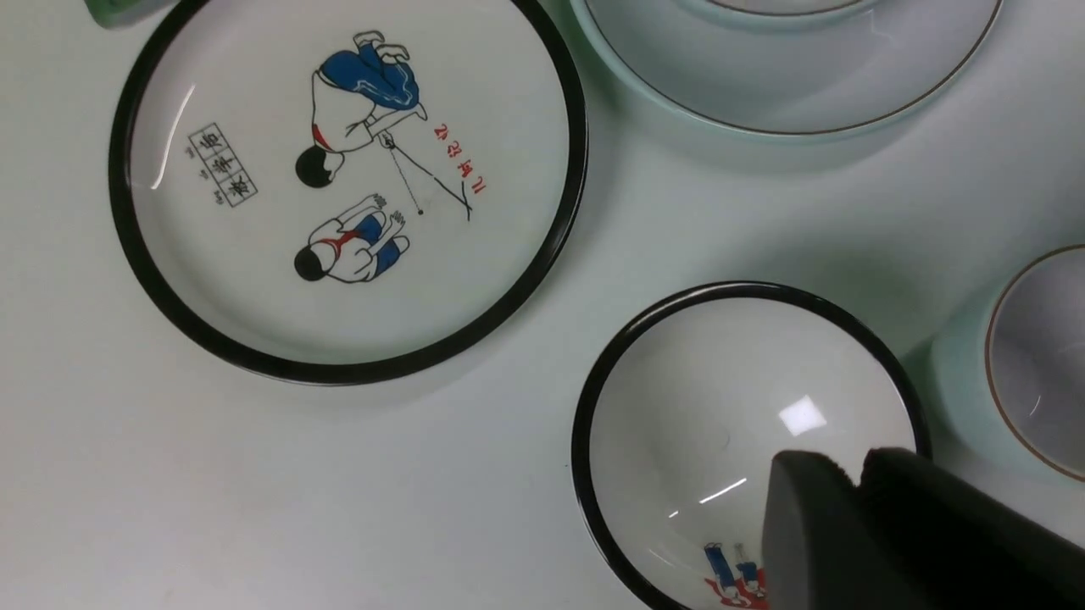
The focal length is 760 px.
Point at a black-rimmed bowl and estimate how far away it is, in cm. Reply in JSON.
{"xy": [720, 382], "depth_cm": 28.3}
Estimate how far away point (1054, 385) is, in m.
0.294
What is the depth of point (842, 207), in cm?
31.0
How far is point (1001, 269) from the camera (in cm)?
30.3
